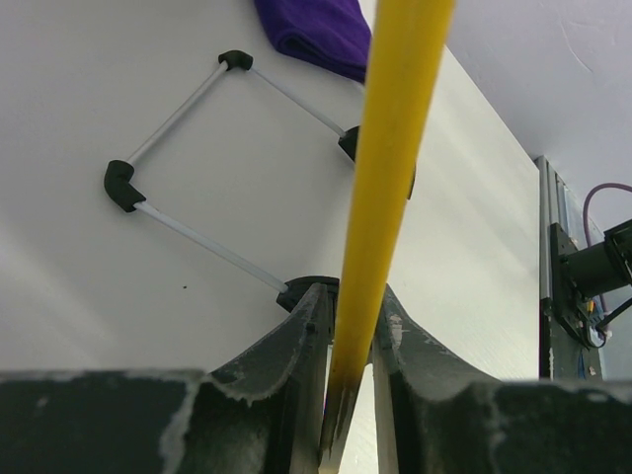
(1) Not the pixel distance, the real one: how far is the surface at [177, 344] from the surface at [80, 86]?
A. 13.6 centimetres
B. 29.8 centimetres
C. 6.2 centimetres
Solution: A
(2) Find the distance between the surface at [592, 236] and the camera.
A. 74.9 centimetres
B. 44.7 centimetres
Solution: A
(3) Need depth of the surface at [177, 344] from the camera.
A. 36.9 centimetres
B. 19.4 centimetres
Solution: B
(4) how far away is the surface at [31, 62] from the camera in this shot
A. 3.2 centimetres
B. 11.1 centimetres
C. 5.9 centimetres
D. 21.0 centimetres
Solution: D
